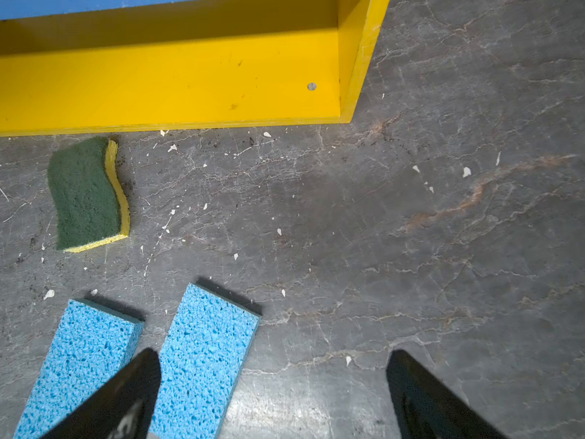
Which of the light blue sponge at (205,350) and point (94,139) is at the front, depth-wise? The light blue sponge at (205,350)
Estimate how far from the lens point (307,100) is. Approximately 27.0 centimeters
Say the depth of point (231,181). Approximately 26.7 centimeters
